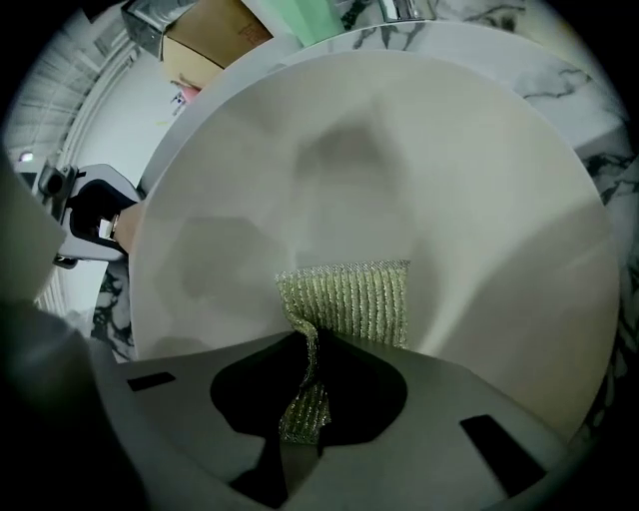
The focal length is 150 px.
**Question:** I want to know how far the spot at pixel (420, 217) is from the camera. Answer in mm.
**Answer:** 110 mm

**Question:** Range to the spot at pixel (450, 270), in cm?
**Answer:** 9.1 cm

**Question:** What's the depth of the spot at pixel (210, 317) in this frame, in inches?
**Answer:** 5.1 in

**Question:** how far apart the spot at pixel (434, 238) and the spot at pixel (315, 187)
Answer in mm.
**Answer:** 116 mm

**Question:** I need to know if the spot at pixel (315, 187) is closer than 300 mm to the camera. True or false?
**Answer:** true

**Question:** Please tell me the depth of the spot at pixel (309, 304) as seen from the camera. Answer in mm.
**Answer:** 107 mm

